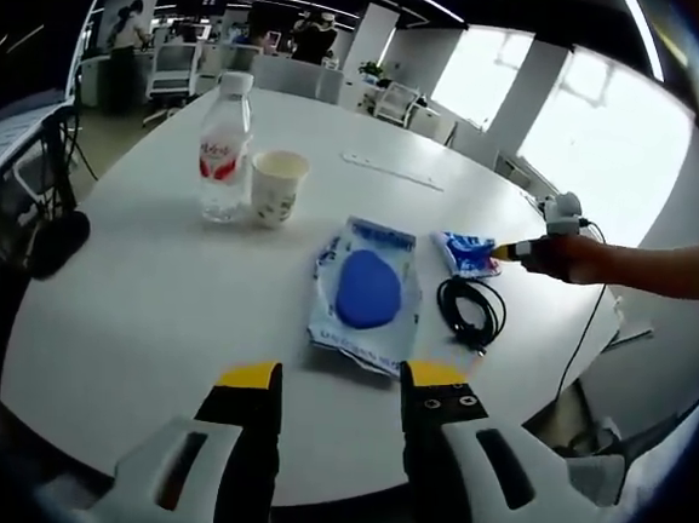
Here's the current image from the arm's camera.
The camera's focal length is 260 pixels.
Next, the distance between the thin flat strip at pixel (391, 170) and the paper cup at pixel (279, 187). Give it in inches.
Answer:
Roughly 15.9 inches in a straight line.
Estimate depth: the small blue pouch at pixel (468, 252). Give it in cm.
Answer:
Somewhere near 39.3 centimetres.
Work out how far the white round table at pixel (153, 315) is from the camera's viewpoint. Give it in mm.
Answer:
Around 174 millimetres.
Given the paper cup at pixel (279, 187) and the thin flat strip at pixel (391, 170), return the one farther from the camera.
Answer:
the thin flat strip
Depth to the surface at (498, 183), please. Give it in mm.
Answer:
Looks like 1098 millimetres.
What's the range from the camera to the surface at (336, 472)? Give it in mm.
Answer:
147 millimetres, roughly.
